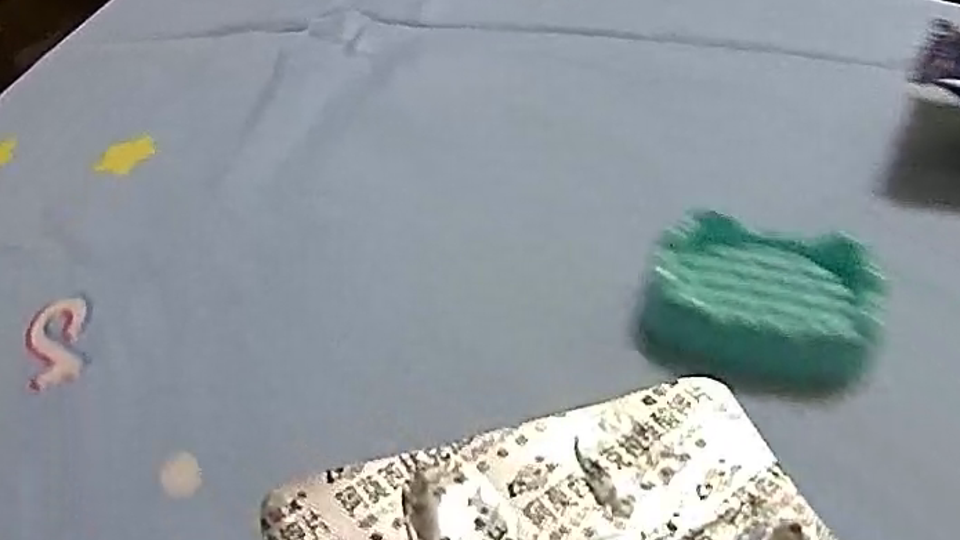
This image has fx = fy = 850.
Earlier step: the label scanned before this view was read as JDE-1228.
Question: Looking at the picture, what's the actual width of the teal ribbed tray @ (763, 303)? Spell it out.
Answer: two inches

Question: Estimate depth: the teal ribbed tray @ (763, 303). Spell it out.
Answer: seven inches

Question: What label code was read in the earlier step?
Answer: JDE-1228

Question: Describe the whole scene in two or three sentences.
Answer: A pale blue-grey surface with a crease near the top has yellow marks and a pinkish-white curved character on its left side. A green ribbed, dish-like object sits on the right, and a shiny silver blister pack with printed characters is at the bottom. Part of a dark, blurry object shows at the upper right edge.

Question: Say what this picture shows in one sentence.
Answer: A green ribbed dish-like object and a silver blister pack with printed text are on a pale blue-grey surface with a few coloured markings.

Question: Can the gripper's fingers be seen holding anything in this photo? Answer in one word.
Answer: No

